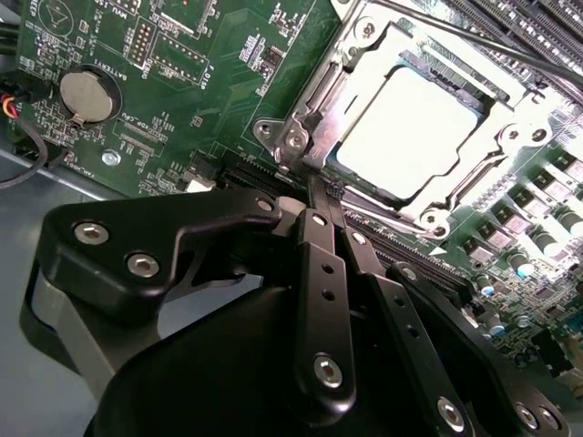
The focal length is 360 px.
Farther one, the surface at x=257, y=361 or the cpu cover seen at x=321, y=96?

the cpu cover seen at x=321, y=96

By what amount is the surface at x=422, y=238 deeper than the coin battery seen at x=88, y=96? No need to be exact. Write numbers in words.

four centimetres

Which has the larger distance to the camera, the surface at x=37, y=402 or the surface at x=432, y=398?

the surface at x=37, y=402

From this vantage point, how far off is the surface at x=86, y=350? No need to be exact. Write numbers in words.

seven centimetres

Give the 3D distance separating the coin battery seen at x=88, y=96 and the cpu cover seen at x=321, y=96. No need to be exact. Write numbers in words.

nine centimetres

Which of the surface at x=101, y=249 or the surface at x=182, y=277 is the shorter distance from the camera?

the surface at x=101, y=249

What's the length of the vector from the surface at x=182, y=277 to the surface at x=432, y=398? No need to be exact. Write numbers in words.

six centimetres

